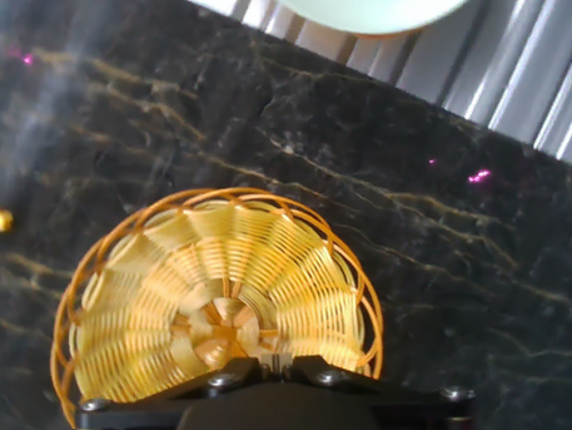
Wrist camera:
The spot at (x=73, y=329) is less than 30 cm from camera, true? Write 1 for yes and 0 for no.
0
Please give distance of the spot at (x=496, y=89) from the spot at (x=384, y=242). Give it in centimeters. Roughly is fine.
14 cm.
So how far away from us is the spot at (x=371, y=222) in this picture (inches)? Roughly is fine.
16 in.
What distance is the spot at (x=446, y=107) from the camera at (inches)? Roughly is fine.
16 in.
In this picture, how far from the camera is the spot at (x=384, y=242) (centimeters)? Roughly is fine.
42 cm.
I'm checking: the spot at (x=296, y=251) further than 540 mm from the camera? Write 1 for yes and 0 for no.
0
